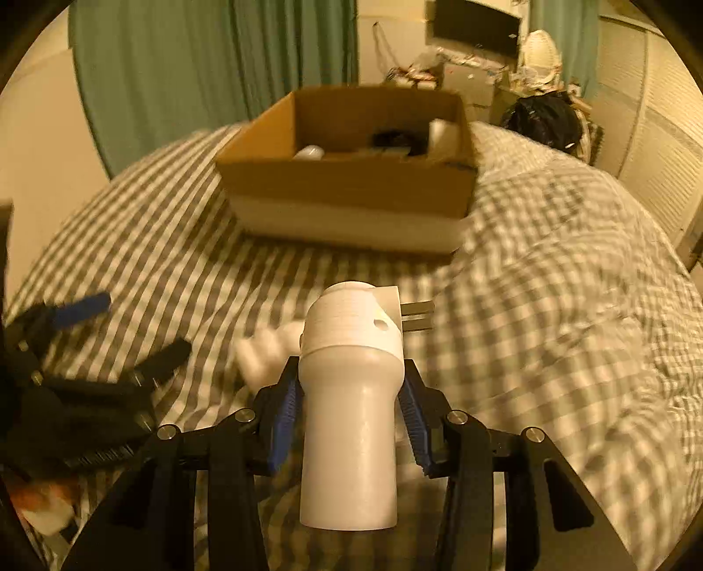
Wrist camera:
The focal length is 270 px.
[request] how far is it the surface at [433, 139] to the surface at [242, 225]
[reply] ~218 millimeters.
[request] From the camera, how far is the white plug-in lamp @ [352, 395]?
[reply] ~85 millimeters.
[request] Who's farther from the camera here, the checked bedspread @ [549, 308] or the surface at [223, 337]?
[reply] The surface at [223, 337].
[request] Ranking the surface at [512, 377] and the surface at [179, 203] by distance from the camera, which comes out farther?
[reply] The surface at [179, 203].
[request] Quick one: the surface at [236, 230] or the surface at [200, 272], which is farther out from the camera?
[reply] The surface at [236, 230].
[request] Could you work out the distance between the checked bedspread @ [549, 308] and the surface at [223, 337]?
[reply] ~243 millimeters.
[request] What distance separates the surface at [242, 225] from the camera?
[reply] ~258 millimeters.
